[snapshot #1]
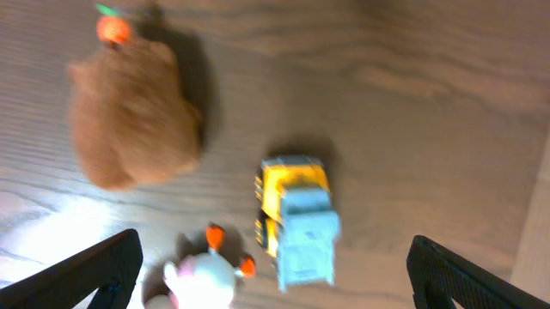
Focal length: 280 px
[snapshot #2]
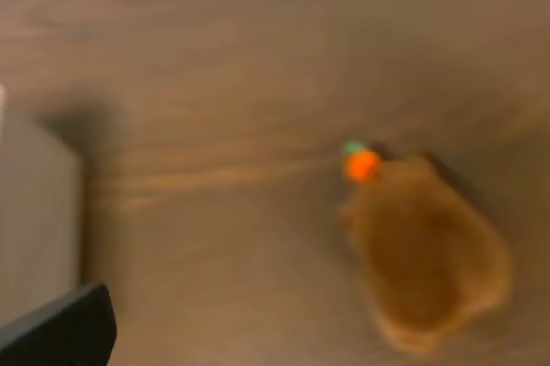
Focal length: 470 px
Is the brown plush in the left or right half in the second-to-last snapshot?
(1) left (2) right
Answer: (1)
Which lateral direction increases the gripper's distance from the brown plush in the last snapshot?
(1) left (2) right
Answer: (1)
